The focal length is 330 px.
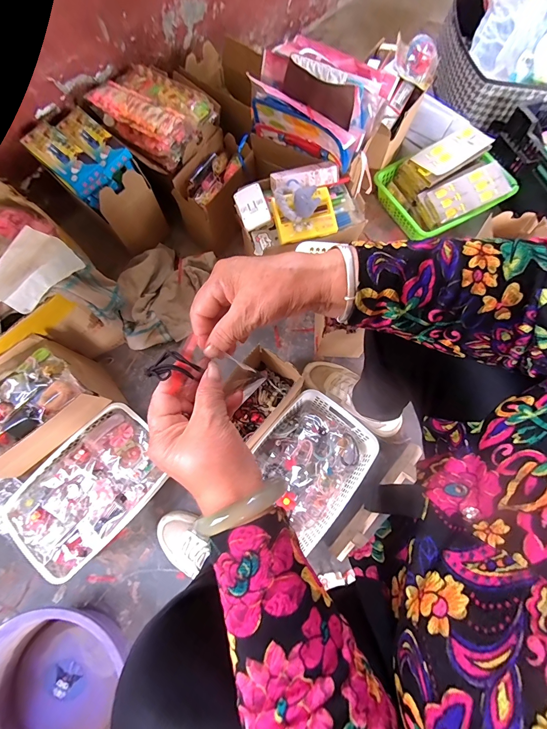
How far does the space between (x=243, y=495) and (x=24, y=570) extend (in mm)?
738

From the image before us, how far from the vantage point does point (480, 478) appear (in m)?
0.239

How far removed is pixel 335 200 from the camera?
677 millimetres

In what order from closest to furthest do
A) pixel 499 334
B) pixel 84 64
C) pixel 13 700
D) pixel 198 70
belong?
1. pixel 499 334
2. pixel 13 700
3. pixel 84 64
4. pixel 198 70

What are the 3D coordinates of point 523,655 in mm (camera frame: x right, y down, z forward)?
(117, 136, 155)

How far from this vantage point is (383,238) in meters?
0.939

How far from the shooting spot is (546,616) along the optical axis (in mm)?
156

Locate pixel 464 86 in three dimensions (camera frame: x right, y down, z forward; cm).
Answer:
(53.6, -77.9, 92.5)

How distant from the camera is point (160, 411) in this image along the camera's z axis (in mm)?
248

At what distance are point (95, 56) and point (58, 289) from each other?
60.4 centimetres

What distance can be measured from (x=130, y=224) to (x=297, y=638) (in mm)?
840

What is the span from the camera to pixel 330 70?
2.051ft

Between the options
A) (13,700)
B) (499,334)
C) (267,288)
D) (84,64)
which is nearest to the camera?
(267,288)

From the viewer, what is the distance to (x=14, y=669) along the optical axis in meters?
0.604

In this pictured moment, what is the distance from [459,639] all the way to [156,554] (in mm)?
652

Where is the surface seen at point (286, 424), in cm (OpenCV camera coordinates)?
(2.8, 12.8, 70.5)

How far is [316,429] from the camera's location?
2.314ft

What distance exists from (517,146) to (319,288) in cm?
99.4

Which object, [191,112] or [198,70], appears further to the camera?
[198,70]

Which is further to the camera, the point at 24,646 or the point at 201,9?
the point at 201,9

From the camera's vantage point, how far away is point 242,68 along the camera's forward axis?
877 mm

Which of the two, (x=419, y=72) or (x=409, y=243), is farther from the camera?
(x=419, y=72)

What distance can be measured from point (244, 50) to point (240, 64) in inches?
1.33
